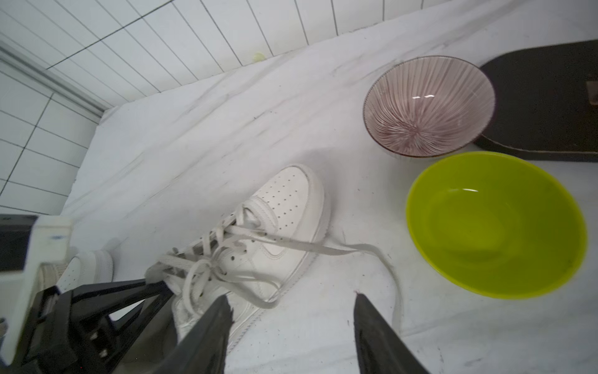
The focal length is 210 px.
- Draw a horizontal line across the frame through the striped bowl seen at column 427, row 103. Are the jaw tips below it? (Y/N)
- Y.
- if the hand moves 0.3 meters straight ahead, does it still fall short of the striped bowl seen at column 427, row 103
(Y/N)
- N.
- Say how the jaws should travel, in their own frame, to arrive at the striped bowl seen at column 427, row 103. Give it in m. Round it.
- 0.16 meters to the right, 0.06 meters up and 0.20 meters forward.
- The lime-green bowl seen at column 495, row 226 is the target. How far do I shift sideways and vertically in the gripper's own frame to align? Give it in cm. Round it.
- 19 centimeters to the right and 3 centimeters down.
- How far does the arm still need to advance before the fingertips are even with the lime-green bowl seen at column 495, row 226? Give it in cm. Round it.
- 10 centimeters.
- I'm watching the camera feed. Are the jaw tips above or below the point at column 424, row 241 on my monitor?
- Below.
